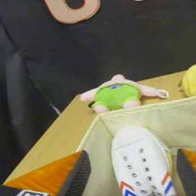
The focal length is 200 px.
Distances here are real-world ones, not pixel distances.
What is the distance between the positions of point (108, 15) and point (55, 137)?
23.80 inches

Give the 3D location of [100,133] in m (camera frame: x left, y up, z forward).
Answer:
(-0.002, -0.061, 0.298)

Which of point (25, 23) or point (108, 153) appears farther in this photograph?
point (25, 23)

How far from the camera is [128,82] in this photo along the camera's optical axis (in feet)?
1.876

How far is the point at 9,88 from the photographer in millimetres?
1033

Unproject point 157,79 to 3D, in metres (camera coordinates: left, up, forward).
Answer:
(-0.230, 0.081, 0.763)

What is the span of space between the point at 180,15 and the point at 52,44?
62.3cm

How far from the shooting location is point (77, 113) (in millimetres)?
735

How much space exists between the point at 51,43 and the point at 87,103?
42.9 centimetres

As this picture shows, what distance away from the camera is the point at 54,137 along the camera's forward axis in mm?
643

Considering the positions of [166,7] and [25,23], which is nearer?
[166,7]

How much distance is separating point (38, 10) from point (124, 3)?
43.4 cm

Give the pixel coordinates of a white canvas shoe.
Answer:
(145, 178)

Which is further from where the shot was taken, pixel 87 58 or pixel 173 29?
pixel 87 58

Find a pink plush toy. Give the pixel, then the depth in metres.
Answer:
(120,94), 0.560 metres

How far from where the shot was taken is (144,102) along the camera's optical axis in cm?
61.8

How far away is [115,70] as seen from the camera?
950 millimetres

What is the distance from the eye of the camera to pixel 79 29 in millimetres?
889

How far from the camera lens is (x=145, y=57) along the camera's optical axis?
86.5 cm
